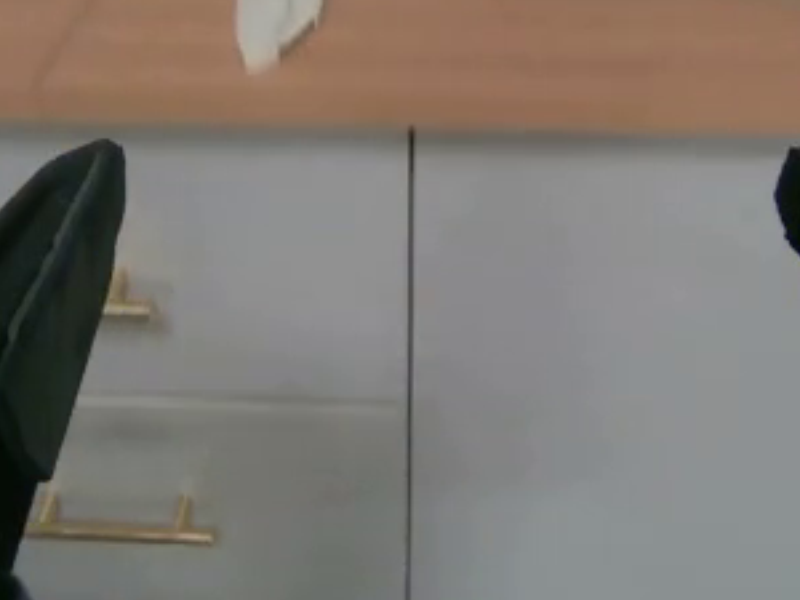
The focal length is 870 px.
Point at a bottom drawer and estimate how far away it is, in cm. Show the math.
Pixel: (286, 470)
Edge pixels: (55, 524), (404, 529)
Size in the image = sqrt((404 - 55)**2 + (529 - 524)**2) = 349 px
Actual size ~ 25.0 cm
Distance from the camera = focal length * actual size / size in the image = 870 * 25.0 / 349 = 62.3 cm
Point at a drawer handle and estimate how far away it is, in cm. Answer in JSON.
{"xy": [180, 534], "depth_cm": 59.0}
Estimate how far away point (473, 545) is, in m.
0.67
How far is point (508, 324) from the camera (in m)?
0.46
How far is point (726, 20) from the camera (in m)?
0.39
